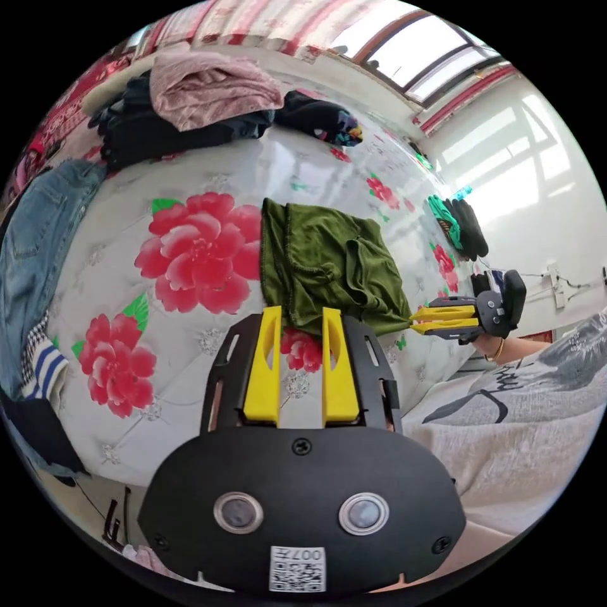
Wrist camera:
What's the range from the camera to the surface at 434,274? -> approx. 45.4 cm
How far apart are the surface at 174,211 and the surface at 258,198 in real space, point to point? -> approx. 13.4 cm
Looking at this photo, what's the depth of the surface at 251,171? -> approx. 26.6 cm
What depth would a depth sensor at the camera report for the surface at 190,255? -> approx. 19.5 cm
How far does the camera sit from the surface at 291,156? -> approx. 32.1 cm
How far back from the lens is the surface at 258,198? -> approx. 25.6 cm
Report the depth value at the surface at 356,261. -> approx. 26.3 cm
